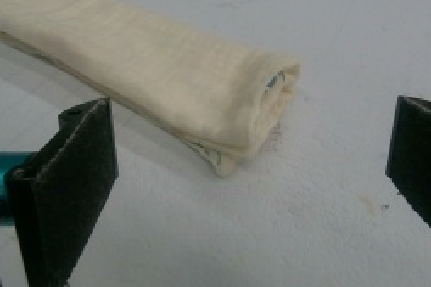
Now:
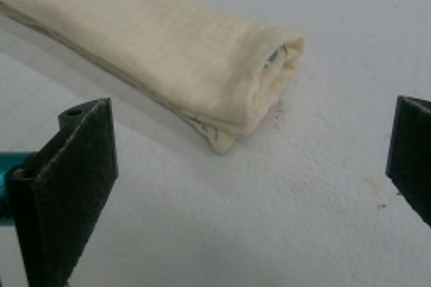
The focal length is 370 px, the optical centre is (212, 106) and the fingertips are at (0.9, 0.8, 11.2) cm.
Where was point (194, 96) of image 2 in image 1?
[198, 122]
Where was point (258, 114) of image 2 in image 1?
[260, 138]
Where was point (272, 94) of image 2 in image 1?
[271, 118]
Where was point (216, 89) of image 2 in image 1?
[218, 114]
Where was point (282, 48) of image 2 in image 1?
[280, 74]
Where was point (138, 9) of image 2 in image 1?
[140, 37]
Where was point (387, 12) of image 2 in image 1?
[377, 34]
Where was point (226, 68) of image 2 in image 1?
[227, 94]
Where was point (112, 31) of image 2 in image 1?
[117, 60]
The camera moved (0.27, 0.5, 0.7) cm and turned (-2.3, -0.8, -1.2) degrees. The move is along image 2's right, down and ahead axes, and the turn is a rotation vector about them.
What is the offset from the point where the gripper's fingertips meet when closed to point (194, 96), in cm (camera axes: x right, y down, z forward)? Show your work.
In image 1: (198, 122)
Lens distortion: small, but the point shifts too little to triangulate reliably
Depth: about 16.9 cm
Right of the camera = (x - centre x) * depth / focal length = (194 - 212) * 16.9 / 370 = -0.8 cm
Down from the camera = (y - centre y) * depth / focal length = (96 - 106) * 16.9 / 370 = -0.5 cm
From the fingertips = (right, down, depth) - fingertips = (-0.8, -0.5, 16.9) - (0.9, 0.8, 11.2) = (-1.7, -1.3, 5.7) cm
Between the fingers? no
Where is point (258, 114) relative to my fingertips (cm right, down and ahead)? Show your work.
In image 1: (260, 138)
Lens distortion: small
Without the rotation = (260, 138) rotated by (2.3, 0.8, 1.2) degrees = (265, 124)
Disparity in y = 124 - 114 = 10 px
Pixels from centre = 124 - 106 = 18 px
Depth = (focal length * move down - pixels from centre * move ahead) / disparity = (370 * 0.5 - 18 * 0.7) / 10 = (185 - 12.6) / 10 = 172.4 / 10 = 17.2 cm
Right of the camera = (x - centre x) * depth / focal length = (258 - 212) * 17.2 / 370 = 2.1 cm
Down from the camera = (y - centre y) * depth / focal length = (114 - 106) * 17.2 / 370 = 0.4 cm
From the fingertips = (right, down, depth) - fingertips = (2.1, 0.4, 17.2) - (0.9, 0.8, 11.2) = (1.2, -0.4, 6.0) cm
Between the fingers? no
